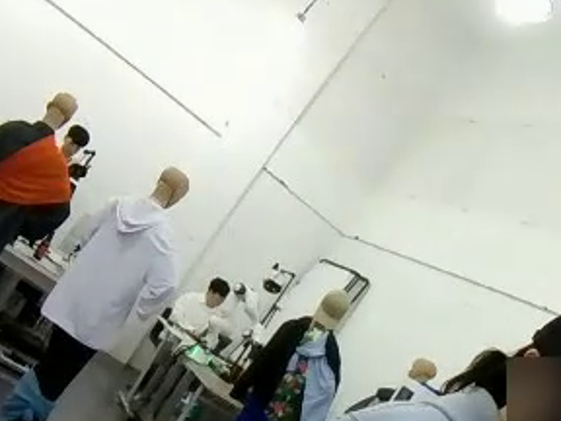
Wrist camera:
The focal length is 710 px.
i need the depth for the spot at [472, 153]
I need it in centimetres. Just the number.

667.9

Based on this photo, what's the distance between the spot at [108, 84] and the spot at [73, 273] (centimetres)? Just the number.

354.4

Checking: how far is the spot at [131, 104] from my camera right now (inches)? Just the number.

268.1

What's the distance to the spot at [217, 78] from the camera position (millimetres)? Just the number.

7034

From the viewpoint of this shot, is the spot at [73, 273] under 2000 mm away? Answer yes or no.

No.

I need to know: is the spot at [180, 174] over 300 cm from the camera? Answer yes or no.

Yes.

